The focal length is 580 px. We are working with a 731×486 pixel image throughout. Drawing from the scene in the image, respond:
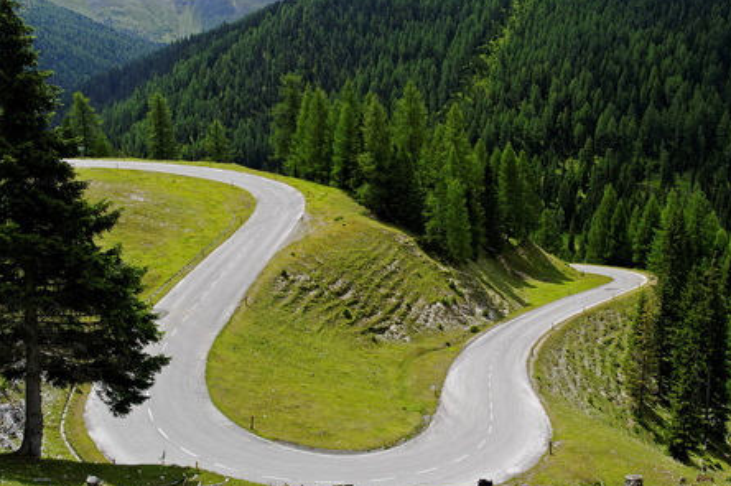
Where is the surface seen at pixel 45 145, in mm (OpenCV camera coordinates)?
(-11250, -3456, 21610)

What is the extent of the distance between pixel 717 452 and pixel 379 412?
34.4 meters

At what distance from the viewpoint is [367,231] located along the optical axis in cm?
6845

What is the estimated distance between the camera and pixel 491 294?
72.0m

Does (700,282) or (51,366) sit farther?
(700,282)

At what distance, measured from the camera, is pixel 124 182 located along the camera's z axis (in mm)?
75113

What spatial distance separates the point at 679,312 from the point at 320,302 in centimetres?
3947

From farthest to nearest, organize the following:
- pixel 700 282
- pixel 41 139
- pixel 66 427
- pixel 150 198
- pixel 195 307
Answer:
pixel 150 198 → pixel 700 282 → pixel 195 307 → pixel 66 427 → pixel 41 139

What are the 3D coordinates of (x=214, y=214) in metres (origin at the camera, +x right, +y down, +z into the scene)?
(-18.02, -3.42, 72.23)

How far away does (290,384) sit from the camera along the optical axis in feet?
137

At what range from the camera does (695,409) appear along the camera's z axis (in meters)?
47.9

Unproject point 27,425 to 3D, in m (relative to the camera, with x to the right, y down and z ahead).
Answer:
(-12.36, 6.72, 22.88)

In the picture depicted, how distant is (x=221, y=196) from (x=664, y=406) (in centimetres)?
5823

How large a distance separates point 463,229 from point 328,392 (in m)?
35.7

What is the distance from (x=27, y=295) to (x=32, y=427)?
519cm

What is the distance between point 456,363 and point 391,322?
27.9 feet

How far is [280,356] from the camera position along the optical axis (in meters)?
46.6

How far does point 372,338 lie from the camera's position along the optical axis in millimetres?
54946

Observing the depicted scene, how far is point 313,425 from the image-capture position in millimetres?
35909

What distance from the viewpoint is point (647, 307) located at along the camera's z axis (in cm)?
5776

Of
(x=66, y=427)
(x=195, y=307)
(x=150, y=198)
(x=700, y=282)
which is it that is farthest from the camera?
(x=150, y=198)

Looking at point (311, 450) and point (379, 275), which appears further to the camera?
point (379, 275)
